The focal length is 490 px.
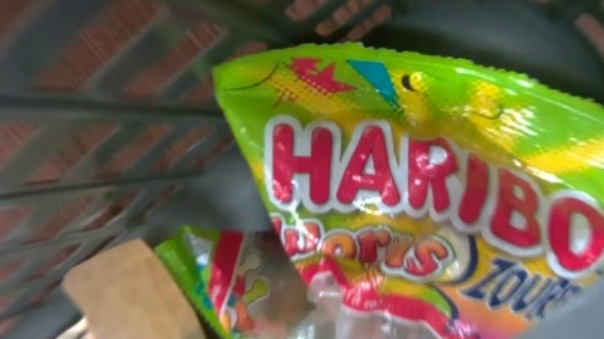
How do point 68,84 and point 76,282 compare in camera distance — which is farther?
point 76,282

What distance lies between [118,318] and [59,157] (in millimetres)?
79

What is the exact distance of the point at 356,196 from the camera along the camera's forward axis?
5.45 inches

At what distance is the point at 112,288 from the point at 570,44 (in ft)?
0.600

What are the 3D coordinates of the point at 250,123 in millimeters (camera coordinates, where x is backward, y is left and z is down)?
(-140, 14, -13)

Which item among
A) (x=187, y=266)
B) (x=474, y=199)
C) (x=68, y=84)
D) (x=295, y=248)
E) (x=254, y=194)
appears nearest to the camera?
(x=68, y=84)

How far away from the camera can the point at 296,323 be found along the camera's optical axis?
161 mm

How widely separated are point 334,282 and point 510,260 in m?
0.052

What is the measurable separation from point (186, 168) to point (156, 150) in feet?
0.108

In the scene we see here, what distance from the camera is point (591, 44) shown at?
14.8cm

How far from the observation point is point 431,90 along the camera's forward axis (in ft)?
0.428

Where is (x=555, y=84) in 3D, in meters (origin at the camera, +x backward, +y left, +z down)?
(-0.165, -0.089, -0.030)

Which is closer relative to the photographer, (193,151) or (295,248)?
(295,248)

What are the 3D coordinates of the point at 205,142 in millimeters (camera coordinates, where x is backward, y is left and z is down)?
(-171, 33, -9)

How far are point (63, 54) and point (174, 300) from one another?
0.424 ft

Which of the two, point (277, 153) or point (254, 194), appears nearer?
point (277, 153)

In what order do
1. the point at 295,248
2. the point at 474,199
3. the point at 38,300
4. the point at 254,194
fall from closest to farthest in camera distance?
1. the point at 474,199
2. the point at 295,248
3. the point at 254,194
4. the point at 38,300

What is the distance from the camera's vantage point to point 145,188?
178 millimetres

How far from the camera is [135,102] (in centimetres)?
12.0

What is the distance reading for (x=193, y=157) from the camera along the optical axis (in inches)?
7.02

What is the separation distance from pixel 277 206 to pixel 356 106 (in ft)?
0.124

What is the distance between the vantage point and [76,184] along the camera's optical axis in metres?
0.142

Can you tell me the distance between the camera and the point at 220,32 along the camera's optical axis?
114 mm
